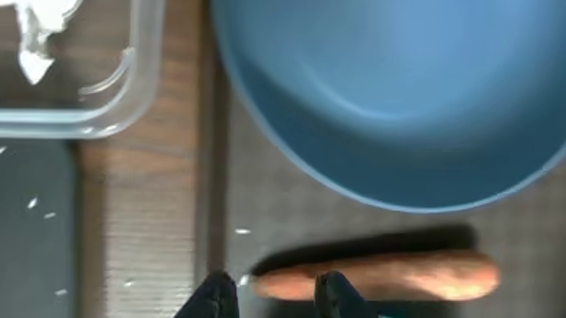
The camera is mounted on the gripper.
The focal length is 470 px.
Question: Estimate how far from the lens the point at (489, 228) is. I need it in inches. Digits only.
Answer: 10.9

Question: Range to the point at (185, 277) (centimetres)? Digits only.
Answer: 24.4

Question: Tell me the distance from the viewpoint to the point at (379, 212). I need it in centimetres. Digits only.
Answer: 26.1

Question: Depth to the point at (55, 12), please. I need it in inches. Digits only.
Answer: 7.1

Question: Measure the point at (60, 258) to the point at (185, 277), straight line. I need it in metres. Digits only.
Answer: 0.062

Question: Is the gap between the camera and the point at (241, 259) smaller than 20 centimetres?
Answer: No.

